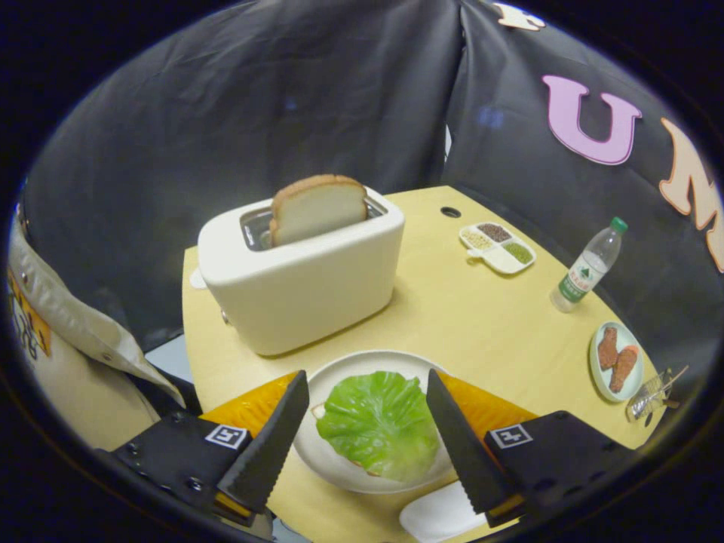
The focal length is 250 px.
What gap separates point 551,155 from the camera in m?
0.442

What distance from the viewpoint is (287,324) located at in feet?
0.833

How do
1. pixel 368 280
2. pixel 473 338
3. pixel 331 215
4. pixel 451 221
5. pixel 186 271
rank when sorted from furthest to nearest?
pixel 451 221 > pixel 186 271 > pixel 473 338 > pixel 368 280 > pixel 331 215

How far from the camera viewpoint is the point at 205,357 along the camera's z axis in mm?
269

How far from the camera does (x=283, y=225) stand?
7.87 inches

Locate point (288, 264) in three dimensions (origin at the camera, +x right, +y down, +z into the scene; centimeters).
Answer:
(-6.1, -0.7, 19.9)

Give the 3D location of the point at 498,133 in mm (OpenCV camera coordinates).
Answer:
(394, -481, 543)

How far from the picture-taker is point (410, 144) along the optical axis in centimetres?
68.1

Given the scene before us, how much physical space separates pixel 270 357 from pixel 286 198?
0.224 meters

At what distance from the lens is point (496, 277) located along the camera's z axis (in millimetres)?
408

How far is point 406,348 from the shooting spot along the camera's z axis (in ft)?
1.010

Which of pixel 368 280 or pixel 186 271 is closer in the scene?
pixel 368 280

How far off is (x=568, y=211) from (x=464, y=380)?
0.590 metres

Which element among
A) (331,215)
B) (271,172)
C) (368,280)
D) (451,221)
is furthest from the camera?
(271,172)

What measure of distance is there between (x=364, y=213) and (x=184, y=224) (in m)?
0.645

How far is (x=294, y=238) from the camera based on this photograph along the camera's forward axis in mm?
214

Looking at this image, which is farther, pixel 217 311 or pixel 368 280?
pixel 217 311

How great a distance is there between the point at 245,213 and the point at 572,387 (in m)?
0.528

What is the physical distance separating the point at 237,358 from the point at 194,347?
0.249ft

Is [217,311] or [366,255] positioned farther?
[217,311]

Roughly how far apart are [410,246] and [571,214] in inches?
19.09

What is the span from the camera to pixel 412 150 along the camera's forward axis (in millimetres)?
695

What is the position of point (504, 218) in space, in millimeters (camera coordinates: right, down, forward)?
(444, -198, 672)
